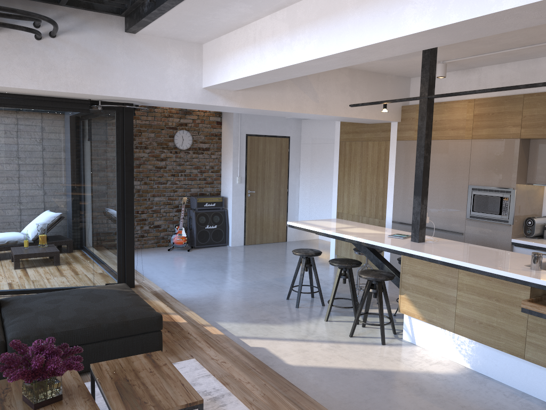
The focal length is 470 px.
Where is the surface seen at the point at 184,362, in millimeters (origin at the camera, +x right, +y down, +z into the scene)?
(-650, 1100, 3460)

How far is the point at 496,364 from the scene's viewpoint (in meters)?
3.76

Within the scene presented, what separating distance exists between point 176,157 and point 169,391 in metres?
6.75

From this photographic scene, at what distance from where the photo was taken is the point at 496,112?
5.44 m

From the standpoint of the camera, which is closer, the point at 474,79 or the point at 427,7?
the point at 427,7

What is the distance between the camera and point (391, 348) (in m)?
4.34

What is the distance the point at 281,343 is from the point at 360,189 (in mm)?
3618

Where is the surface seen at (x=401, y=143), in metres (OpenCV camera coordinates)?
(1.81, -0.96, 6.66)

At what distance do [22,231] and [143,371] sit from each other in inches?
127

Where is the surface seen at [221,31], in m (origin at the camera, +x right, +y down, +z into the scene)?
(-0.48, -1.69, 4.43)

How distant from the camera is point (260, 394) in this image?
120 inches

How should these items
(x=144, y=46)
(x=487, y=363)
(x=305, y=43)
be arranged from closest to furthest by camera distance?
(x=305, y=43), (x=487, y=363), (x=144, y=46)

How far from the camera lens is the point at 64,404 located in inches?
86.1

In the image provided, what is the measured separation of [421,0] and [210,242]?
6797 millimetres

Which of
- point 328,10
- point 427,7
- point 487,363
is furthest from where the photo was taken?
point 487,363

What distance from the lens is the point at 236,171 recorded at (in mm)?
8871

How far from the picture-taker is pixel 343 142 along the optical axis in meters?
7.68

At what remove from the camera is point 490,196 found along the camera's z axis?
5.55 m

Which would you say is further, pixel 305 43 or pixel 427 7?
pixel 305 43

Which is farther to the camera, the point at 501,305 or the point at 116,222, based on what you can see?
the point at 116,222

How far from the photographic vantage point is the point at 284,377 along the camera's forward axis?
3.72 meters

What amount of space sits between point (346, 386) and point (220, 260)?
4.43m

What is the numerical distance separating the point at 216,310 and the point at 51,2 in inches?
134
